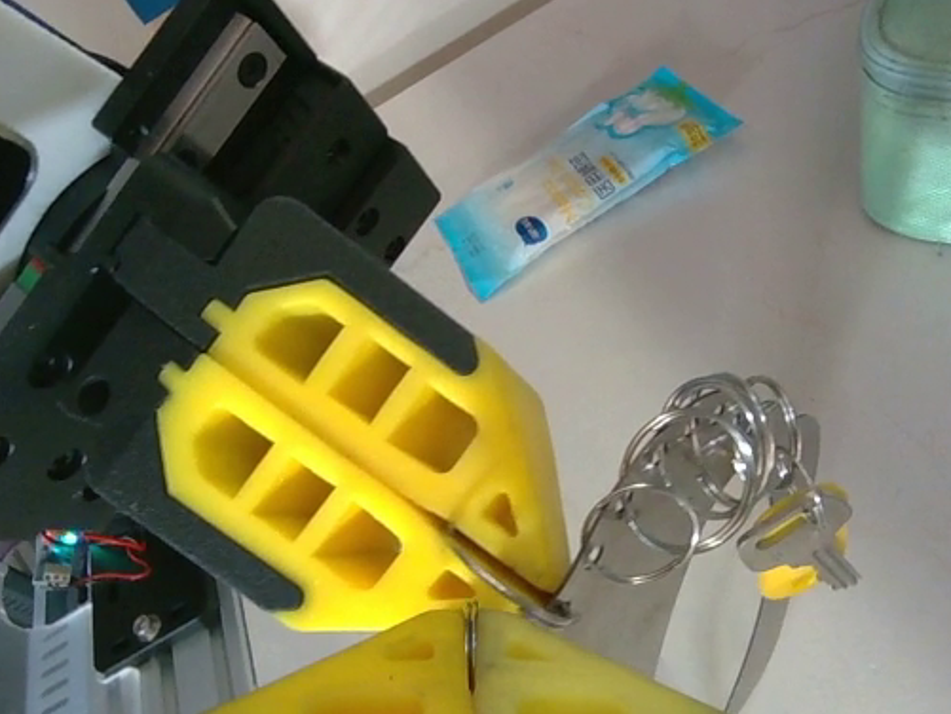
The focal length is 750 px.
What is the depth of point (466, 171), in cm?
50.9
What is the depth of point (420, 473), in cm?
10.8
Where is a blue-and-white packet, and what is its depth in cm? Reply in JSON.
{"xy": [640, 135], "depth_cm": 43.1}
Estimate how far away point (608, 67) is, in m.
0.517
